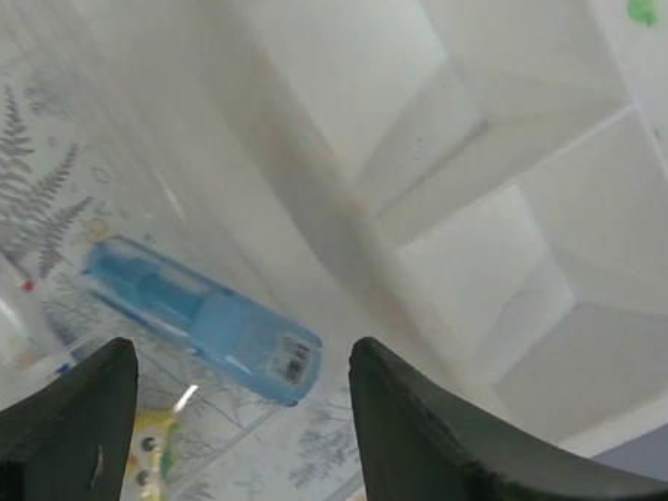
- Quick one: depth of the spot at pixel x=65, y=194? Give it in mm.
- 319 mm.
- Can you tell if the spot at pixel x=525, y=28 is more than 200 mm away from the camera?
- No.
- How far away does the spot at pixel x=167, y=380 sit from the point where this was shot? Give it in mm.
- 347 mm.
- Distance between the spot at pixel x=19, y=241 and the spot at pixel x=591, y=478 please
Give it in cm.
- 30.4 cm.
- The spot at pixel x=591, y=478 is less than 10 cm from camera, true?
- Yes.
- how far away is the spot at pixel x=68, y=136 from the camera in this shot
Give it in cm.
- 31.8 cm.
